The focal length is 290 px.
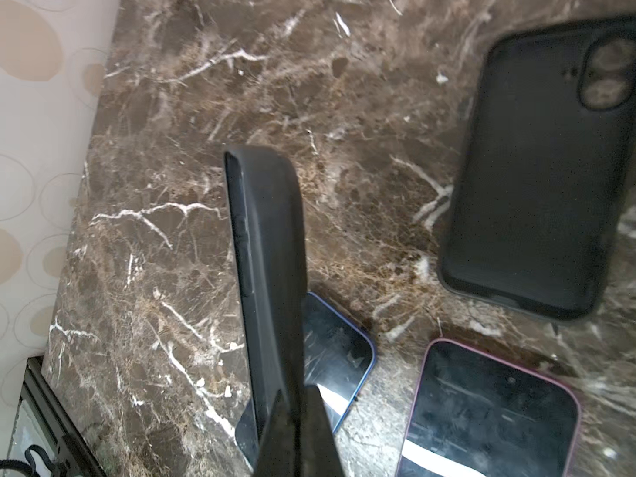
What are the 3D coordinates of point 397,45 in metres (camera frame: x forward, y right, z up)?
(0.224, 0.059, 0.137)

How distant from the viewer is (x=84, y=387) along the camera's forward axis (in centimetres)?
40.6

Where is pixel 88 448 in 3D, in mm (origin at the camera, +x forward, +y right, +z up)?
(385, -318, -271)

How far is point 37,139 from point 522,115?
0.683m

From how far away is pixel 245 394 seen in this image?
259mm

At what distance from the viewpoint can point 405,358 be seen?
0.199 meters

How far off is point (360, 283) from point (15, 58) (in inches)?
25.15

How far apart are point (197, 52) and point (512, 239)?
0.383 metres

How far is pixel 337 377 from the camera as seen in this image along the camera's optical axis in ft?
0.688

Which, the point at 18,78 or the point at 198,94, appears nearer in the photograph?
the point at 198,94

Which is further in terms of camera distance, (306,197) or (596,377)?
(306,197)

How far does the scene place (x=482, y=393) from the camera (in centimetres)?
17.0

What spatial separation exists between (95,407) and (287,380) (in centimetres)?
46.9

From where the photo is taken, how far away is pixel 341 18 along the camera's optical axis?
25.2cm

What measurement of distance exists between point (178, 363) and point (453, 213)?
0.981 feet

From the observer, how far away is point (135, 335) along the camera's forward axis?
35.5 cm

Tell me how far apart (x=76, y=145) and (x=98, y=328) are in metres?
0.342

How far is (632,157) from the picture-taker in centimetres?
15.5

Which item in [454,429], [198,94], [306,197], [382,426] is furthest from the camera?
[198,94]

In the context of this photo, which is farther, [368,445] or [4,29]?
[4,29]

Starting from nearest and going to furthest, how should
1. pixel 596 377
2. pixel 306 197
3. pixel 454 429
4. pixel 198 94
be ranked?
pixel 596 377 < pixel 454 429 < pixel 306 197 < pixel 198 94

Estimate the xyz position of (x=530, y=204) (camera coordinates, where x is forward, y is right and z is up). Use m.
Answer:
(0.173, 0.119, 0.018)

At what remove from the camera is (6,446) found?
52.0 cm
